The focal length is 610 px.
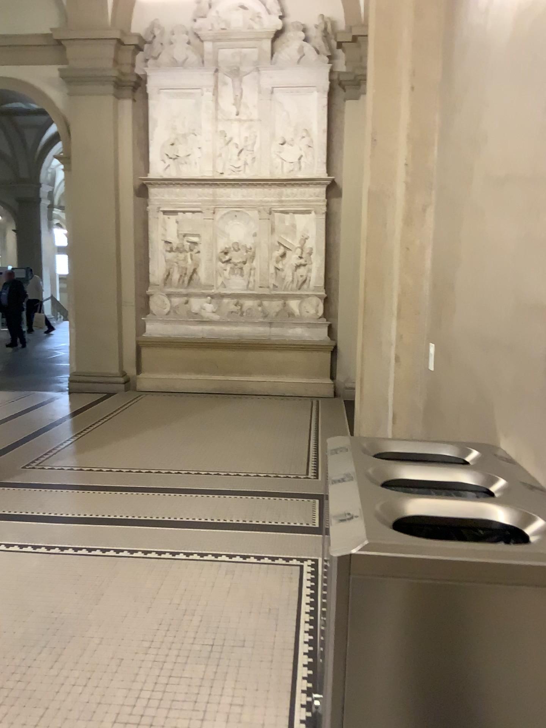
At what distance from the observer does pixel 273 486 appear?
448 centimetres

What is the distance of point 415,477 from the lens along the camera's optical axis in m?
1.72

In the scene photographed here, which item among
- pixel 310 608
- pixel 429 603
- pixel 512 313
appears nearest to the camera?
pixel 429 603

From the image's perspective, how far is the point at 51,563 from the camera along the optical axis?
3.32 meters

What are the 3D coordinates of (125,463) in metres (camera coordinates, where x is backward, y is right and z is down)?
(-4.86, -1.20, 0.82)

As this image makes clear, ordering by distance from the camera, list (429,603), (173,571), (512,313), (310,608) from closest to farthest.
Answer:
(429,603), (512,313), (310,608), (173,571)

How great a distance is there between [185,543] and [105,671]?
1179 mm

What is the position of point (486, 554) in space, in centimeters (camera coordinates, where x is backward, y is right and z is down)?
(-122, 43, 39)

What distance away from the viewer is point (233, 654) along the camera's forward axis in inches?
99.0

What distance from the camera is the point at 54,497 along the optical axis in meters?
4.23

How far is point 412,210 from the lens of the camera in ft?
11.1

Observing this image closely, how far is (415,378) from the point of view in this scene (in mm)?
3473

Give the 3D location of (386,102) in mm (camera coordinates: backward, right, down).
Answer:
(-3449, 641, -1476)

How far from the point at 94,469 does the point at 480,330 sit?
135 inches

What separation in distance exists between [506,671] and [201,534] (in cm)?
267

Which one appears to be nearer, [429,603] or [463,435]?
[429,603]

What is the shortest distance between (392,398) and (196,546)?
144cm

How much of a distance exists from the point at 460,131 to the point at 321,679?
2.29m

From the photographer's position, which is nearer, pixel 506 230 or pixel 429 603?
pixel 429 603

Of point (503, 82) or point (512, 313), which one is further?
point (503, 82)

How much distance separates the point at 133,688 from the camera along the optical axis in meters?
2.29

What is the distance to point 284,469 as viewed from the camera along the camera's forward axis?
15.7ft

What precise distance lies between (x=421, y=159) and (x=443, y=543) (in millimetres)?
2526
